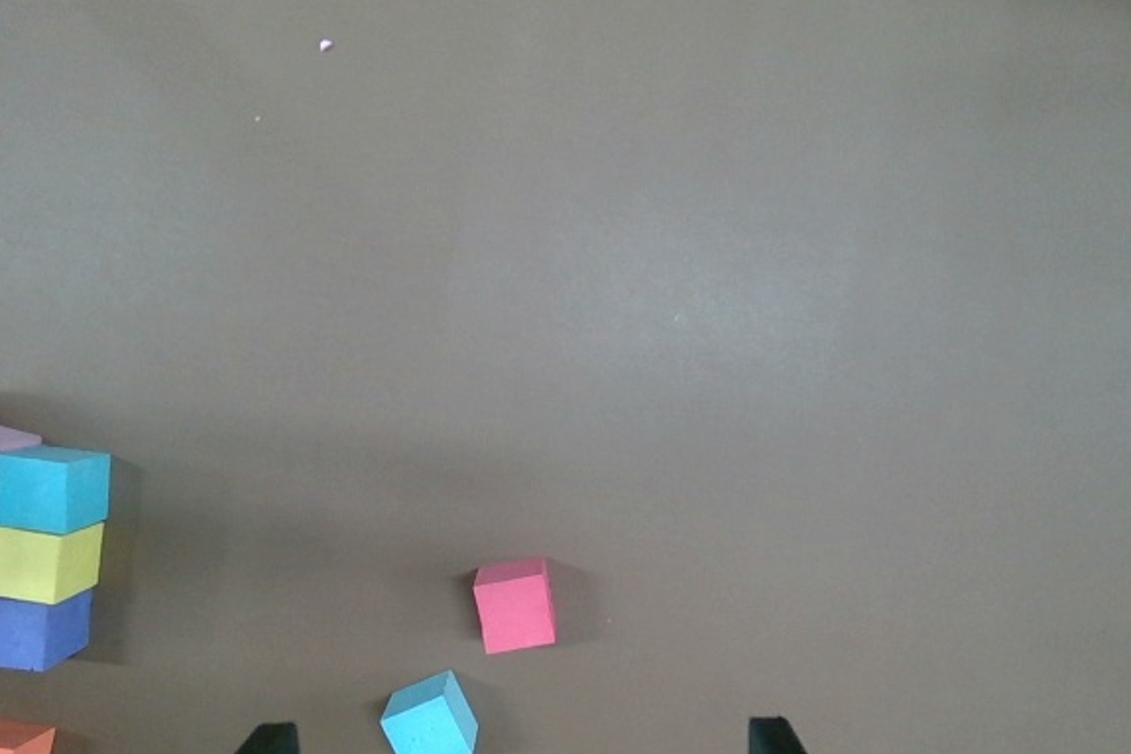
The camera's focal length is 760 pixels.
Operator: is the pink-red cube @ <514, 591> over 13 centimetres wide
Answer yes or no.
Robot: No
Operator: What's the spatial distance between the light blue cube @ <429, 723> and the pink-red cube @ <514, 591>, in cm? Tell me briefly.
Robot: Best guess: 13.5 centimetres.
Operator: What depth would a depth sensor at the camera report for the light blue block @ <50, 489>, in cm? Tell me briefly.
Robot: Somewhere near 60.3 centimetres.
